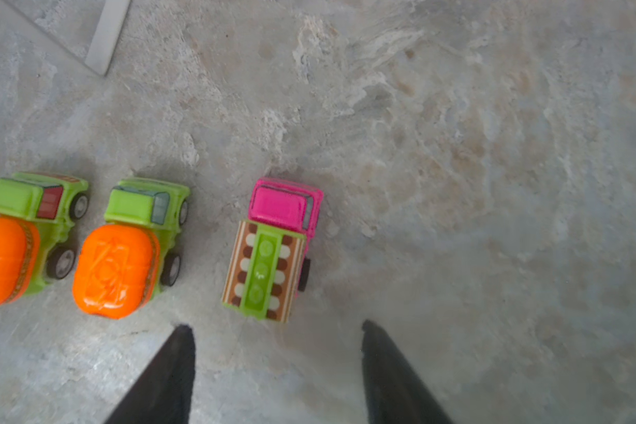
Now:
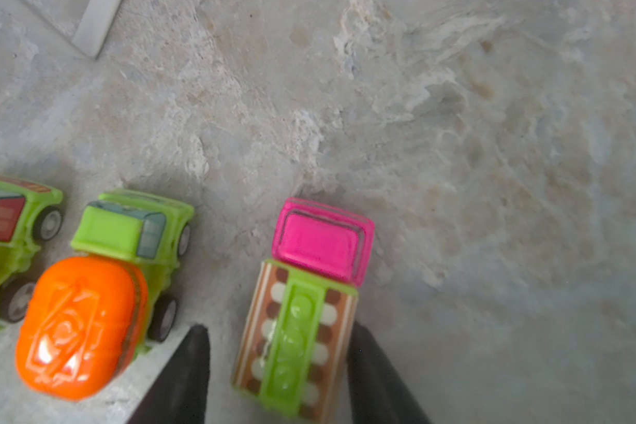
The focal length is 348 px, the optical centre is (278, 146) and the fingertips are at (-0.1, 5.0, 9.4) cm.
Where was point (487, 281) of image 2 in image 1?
[408, 230]
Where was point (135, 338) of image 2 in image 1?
[153, 278]
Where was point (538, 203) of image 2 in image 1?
[445, 172]
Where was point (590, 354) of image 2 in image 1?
[479, 277]
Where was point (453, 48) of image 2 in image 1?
[384, 57]
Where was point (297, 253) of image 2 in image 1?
[263, 213]
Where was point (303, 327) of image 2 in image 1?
[267, 261]
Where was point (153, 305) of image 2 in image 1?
[163, 258]
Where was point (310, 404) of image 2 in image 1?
[274, 309]
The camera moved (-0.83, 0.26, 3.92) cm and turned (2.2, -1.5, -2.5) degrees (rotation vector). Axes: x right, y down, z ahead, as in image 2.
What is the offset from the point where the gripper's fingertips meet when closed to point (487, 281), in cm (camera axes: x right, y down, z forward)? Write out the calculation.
In image 1: (408, 230)
Lens distortion: small
Without the rotation = (408, 230) rotated by (-2.2, 1.5, 2.5) degrees = (416, 251)
Shift in x = 416 - 487 = -71 px
Pixels from centre = 416 - 278 = 138 px
Depth = (focal length * move right - pixels from centre * move ahead) / shift = (348 * (-0.83) - 138 * 3.92) / (-71) = (-288.84 - 540.96) / (-71) = -829.8 / (-71) = 11.7 cm
Right of the camera ≈ 7.1 cm
Down from the camera ≈ 4.3 cm
From the fingertips = (right, down, depth) - fingertips = (7.1, 4.3, 11.7) - (-0.1, 5.0, 9.4) = (7.2, -0.7, 2.3) cm
Would the fingertips close on that exact spot? no
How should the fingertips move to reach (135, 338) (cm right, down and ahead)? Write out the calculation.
In image 1: (153, 278)
Lens distortion: small
Without the rotation = (153, 278) rotated by (-2.2, 1.5, 2.5) degrees = (155, 287)
Shift in y = 287 - 338 = -51 px
Pixels from centre = 287 - 146 = 141 px
Depth = (focal length * move down - pixels from centre * move ahead) / shift = (348 * 0.26 - 141 * 3.92) / (-51) = (90.48 - 552.72) / (-51) = -462.24 / (-51) = 9.1 cm
Right of the camera ≈ -3.7 cm
Down from the camera ≈ 4.7 cm
From the fingertips = (right, down, depth) - fingertips = (-3.7, 4.7, 9.1) - (-0.1, 5.0, 9.4) = (-3.6, -0.3, -0.3) cm
Would the fingertips close on that exact spot? maybe
